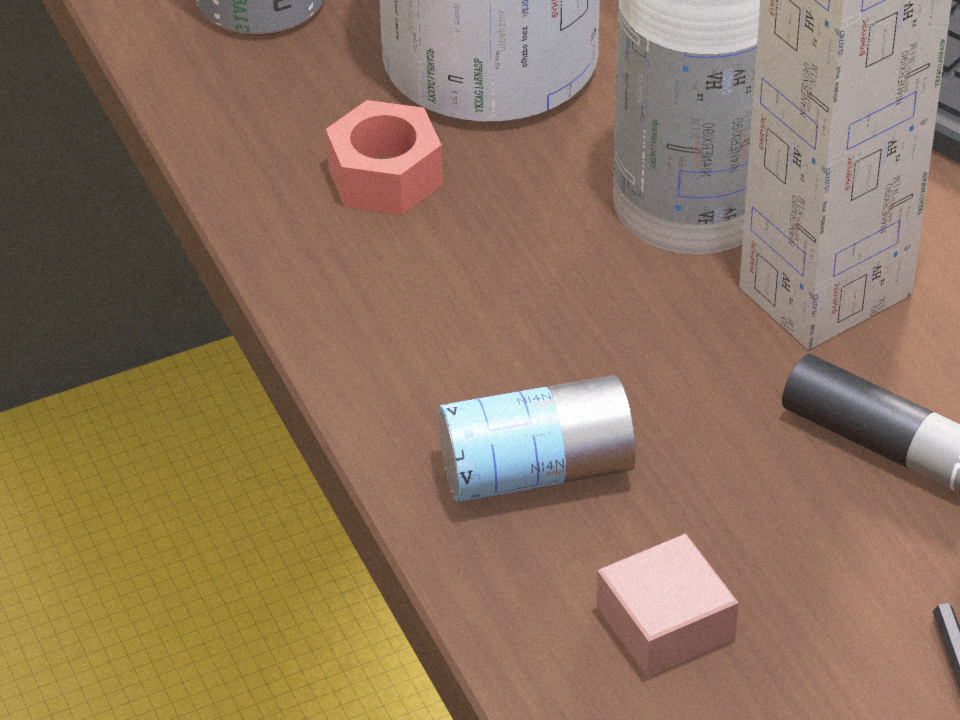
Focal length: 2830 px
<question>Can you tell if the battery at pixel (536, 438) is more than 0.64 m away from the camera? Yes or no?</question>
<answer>Yes.</answer>
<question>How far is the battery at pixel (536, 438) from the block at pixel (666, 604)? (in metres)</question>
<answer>Around 0.076 m.</answer>
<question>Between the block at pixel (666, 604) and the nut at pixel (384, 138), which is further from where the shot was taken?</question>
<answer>The nut.</answer>
